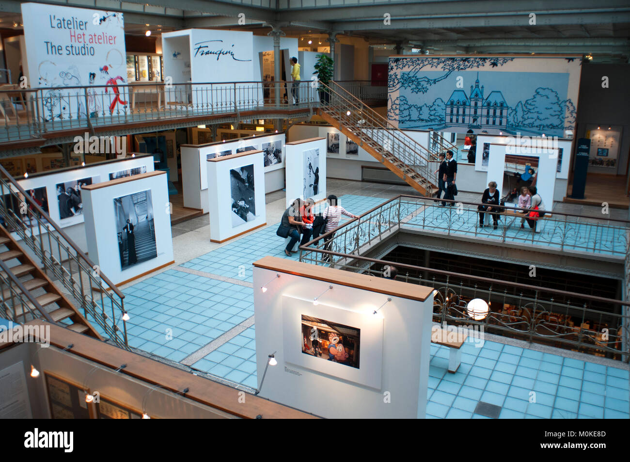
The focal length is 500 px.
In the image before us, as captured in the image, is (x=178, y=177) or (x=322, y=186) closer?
(x=322, y=186)

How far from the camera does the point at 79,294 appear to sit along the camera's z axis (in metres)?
8.64

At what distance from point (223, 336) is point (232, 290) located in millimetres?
2015

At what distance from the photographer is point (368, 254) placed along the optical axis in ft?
41.4

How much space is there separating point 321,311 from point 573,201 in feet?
49.0

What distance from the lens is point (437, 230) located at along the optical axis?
47.5ft

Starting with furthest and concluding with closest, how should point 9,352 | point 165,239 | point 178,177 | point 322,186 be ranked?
1. point 178,177
2. point 322,186
3. point 165,239
4. point 9,352

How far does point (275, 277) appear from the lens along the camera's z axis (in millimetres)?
6352

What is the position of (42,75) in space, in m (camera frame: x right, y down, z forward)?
(-7.02, -4.00, 12.84)

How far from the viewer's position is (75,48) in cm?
1356

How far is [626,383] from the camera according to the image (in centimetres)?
734

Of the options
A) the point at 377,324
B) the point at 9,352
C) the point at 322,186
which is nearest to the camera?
the point at 9,352

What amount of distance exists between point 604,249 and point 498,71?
378 inches

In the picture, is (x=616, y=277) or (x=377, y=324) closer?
(x=377, y=324)

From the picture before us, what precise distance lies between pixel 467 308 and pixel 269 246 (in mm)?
6473

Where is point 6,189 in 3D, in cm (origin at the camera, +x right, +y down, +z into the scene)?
(-629, -85, 1016)

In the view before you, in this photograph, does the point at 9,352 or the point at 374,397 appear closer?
the point at 9,352

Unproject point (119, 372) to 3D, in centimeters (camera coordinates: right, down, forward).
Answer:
(-154, 111, 392)

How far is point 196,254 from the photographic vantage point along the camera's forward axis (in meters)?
13.0

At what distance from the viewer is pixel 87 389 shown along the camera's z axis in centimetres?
404

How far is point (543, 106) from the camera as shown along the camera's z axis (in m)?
19.0

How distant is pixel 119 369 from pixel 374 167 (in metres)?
18.1

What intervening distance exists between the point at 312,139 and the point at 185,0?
235 inches
